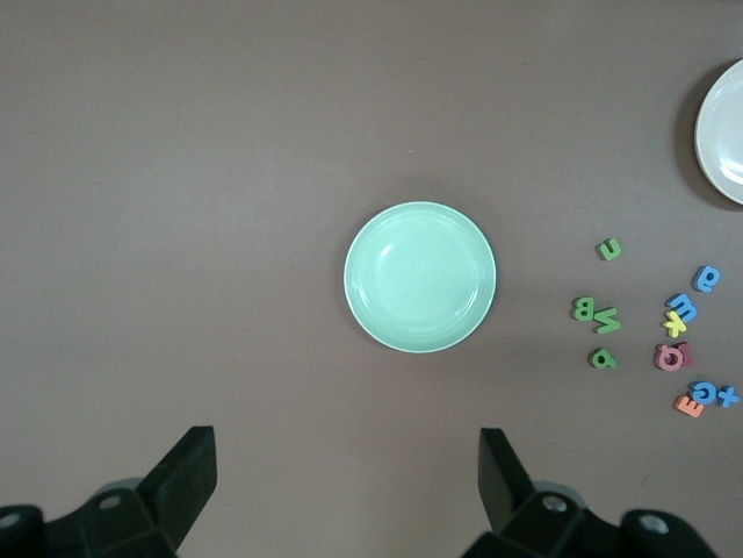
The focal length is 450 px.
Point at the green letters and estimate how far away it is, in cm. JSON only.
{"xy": [607, 321], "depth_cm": 61.3}
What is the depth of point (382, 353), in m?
0.630
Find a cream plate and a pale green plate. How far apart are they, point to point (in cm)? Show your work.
Cream plate: at (726, 127), depth ≈ 58.4 cm
Pale green plate: at (418, 277), depth ≈ 61.3 cm
Difference across the image ≈ 44.6 cm
Depth difference = 61.3 − 58.4 = 2.9 cm
Distance = √(difference across the image² + depth difference²) = √(44.6² + 2.9²) = 44.7 cm
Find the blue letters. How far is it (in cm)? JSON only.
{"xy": [682, 308], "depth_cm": 61.0}
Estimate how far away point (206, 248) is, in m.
0.621
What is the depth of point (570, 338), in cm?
62.2
